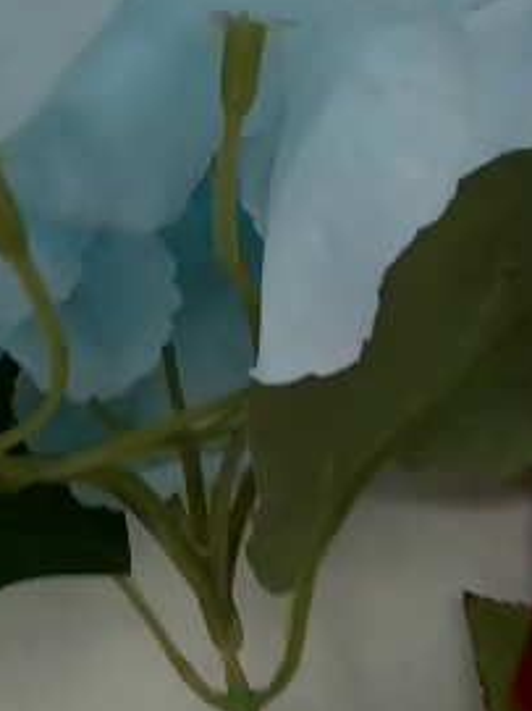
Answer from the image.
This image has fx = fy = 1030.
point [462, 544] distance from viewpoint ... 18.1 cm.
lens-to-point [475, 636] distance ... 17.3 cm.
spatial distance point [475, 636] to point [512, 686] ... 0.9 cm.
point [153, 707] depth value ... 17.5 cm.
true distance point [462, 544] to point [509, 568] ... 0.9 cm.
